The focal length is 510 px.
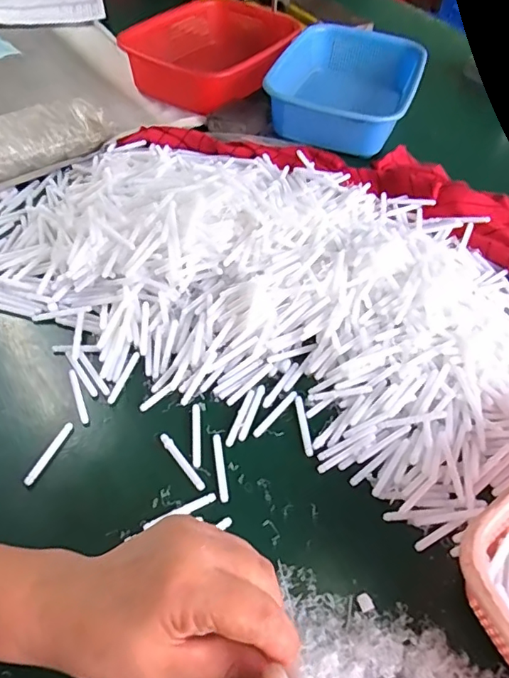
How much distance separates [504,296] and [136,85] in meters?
0.649

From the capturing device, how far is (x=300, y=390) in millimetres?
481

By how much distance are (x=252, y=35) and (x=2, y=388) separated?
0.807m

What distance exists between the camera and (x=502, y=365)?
48.6 cm

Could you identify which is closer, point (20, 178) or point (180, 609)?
point (180, 609)

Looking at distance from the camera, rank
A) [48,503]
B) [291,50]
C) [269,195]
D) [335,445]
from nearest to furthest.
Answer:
[48,503] < [335,445] < [269,195] < [291,50]

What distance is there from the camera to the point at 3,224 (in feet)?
1.953

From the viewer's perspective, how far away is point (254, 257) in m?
0.544

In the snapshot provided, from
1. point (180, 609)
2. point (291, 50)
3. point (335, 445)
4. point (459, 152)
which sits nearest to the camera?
point (180, 609)

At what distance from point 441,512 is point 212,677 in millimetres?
237

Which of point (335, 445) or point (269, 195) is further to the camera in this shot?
point (269, 195)

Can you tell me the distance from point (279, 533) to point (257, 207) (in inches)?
13.61

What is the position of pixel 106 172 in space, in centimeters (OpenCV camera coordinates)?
(-18.0, -20.2, 62.1)

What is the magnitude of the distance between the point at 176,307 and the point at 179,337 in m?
0.038

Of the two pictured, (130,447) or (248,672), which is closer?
(248,672)

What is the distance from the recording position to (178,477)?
1.375 ft

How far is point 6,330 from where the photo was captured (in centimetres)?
50.4

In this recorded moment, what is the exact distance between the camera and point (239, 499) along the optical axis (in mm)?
412

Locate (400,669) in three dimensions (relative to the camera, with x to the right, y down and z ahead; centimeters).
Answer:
(9.5, 21.4, 33.1)

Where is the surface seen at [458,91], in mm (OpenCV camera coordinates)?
(380, -463, 955)

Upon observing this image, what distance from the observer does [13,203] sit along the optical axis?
619mm

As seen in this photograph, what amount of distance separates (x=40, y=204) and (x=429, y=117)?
2.506ft

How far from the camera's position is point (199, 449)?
43.8 cm
